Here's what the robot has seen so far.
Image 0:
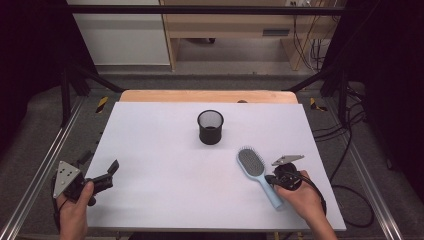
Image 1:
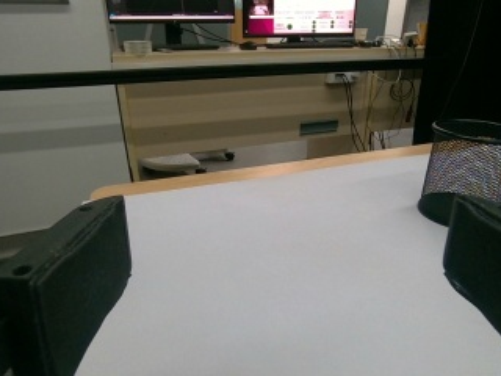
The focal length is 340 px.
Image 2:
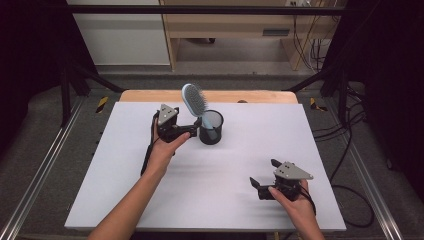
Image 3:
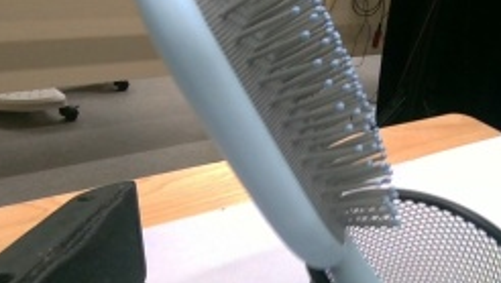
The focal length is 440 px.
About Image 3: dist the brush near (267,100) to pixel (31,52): 127 centimeters.
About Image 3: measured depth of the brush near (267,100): 11 centimeters.
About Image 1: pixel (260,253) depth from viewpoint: 32 centimeters.
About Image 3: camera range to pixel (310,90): 11 centimeters.
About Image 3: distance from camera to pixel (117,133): 174 centimeters.
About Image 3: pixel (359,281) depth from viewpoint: 14 centimeters.
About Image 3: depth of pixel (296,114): 11 centimeters.
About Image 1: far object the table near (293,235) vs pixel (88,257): The table near (293,235).
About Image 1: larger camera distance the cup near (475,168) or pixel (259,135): Pixel (259,135).
